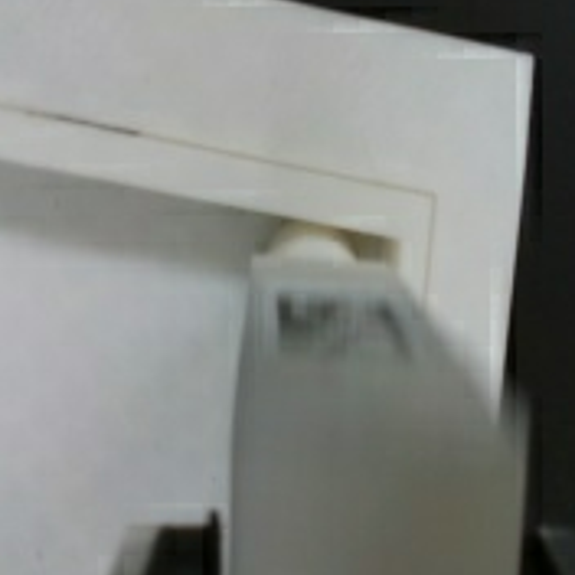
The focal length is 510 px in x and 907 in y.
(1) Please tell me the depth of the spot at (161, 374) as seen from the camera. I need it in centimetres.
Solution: 15.3 cm or so.
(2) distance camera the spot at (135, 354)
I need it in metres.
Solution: It's 0.153 m away.
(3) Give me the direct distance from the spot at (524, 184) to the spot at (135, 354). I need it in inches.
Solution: Somewhere around 4.6 in.
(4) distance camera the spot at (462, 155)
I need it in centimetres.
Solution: Roughly 11.9 cm from the viewpoint.
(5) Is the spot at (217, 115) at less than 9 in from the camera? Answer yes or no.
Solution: Yes
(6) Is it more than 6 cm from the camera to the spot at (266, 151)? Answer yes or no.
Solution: Yes
